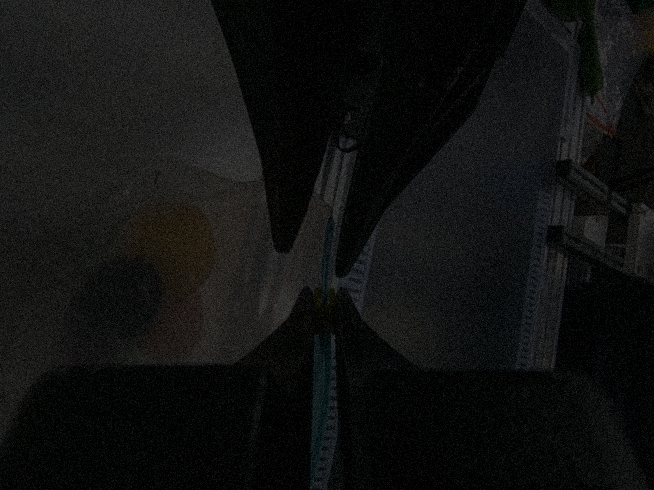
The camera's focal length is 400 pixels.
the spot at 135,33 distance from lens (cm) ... 33.2
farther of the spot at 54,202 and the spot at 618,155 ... spot at 618,155
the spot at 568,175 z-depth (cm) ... 69.1
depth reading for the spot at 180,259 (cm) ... 34.3
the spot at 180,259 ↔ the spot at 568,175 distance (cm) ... 66.1
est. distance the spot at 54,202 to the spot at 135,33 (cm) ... 15.6
